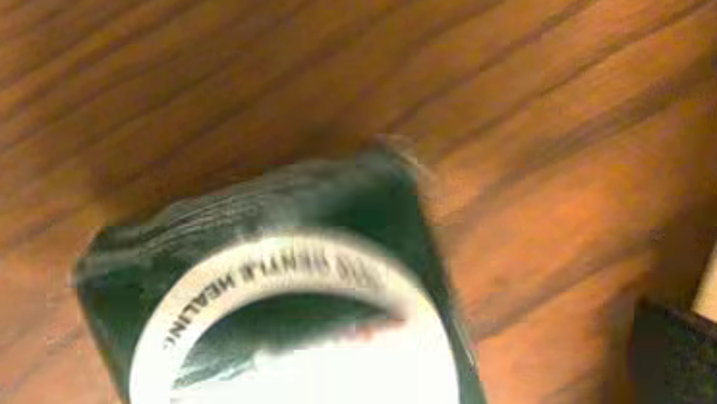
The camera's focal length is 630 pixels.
Do you see a round white label anywhere?
Answer:
Yes.
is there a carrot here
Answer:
No.
